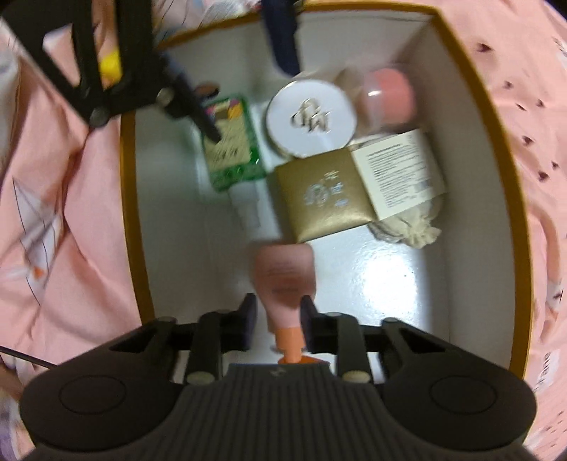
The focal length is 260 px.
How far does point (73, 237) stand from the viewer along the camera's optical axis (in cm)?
18.9

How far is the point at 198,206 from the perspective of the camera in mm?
220

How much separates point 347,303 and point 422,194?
111 millimetres

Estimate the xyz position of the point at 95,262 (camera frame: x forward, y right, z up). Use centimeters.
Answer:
(19.4, -16.4, -2.2)

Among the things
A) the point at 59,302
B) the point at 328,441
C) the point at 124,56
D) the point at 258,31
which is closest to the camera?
the point at 328,441

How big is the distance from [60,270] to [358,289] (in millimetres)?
261

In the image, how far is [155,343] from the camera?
0.07 meters

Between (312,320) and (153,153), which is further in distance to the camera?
(153,153)

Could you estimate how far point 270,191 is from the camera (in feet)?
0.73

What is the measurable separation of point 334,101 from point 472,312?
0.21m

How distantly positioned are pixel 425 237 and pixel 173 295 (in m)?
0.19

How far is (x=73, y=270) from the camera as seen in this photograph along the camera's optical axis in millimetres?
176

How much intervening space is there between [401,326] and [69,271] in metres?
0.24

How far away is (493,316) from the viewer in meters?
0.14

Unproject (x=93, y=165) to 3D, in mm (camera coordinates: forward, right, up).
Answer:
(184, -163, 63)

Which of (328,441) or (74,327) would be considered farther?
(74,327)

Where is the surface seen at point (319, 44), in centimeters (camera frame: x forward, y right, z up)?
(15.3, 2.9, 14.0)

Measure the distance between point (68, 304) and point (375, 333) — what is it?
228 mm

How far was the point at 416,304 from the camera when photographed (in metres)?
0.21

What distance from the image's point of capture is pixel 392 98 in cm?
17.3

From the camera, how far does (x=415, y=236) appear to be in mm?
187

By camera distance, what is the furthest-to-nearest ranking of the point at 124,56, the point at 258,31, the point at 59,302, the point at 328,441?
the point at 59,302, the point at 258,31, the point at 124,56, the point at 328,441

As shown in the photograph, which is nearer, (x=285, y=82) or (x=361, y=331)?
(x=361, y=331)
